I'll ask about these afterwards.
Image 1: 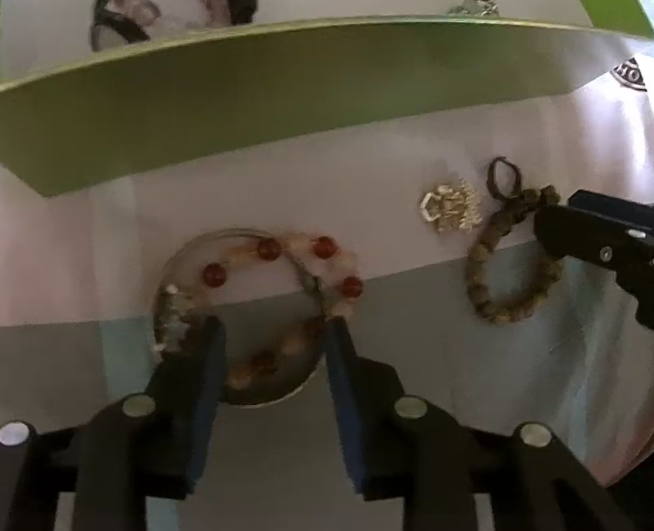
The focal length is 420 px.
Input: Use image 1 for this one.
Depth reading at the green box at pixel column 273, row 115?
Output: 11.4 cm.
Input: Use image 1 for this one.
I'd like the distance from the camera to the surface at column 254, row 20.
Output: 14.4 cm.
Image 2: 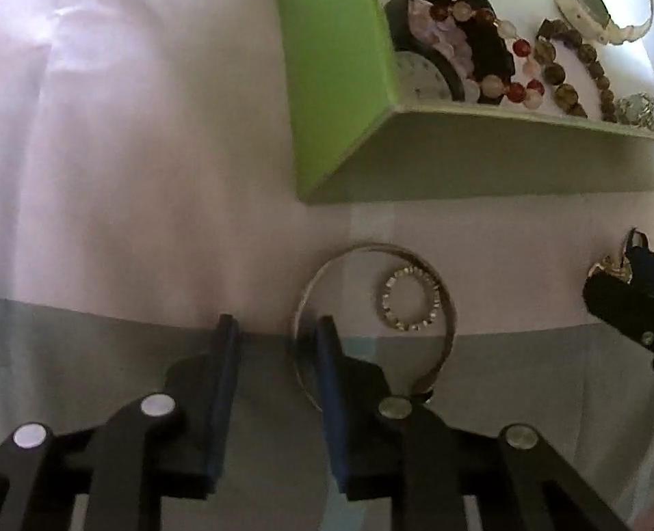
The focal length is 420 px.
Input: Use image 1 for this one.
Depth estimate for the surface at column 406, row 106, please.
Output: 14.7 cm.
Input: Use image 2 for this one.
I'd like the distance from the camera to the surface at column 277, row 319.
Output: 12.6 cm.
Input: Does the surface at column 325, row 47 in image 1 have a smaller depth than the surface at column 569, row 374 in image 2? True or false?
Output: True.
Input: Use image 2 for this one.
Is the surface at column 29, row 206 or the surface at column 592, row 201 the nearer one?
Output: The surface at column 29, row 206.
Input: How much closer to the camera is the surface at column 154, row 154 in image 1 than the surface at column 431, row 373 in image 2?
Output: 2.5 cm.
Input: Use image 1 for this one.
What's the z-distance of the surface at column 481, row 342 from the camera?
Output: 16.8 cm.
